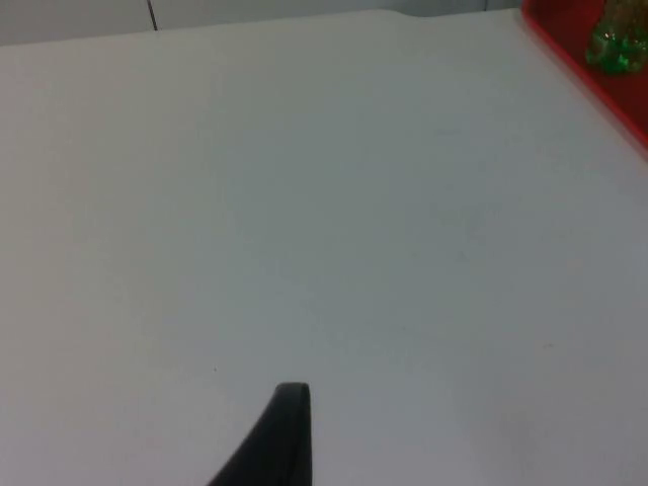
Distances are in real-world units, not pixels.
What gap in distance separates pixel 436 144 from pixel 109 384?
358mm

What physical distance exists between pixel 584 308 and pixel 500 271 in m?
0.066

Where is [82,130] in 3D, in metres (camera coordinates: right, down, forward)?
(-0.242, -0.122, 0.617)

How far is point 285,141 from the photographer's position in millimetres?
600

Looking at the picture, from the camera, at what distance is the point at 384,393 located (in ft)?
1.402

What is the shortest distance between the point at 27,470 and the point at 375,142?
39.4cm

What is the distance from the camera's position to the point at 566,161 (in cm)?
57.3

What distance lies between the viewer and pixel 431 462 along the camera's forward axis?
397mm

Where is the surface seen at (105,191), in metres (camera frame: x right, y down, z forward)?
(-0.199, -0.056, 0.560)

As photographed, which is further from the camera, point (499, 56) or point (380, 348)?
point (499, 56)

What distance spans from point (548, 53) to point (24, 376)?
0.598m

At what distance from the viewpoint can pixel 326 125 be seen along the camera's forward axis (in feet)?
2.017

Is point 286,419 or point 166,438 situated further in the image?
point 166,438

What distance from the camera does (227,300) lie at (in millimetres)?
481

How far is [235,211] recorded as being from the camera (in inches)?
21.34

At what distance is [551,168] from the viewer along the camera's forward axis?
22.34 inches

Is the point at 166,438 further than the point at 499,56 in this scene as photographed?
No

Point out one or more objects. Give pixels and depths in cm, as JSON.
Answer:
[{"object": "bare white table", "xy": [303, 203], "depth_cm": 54.7}]
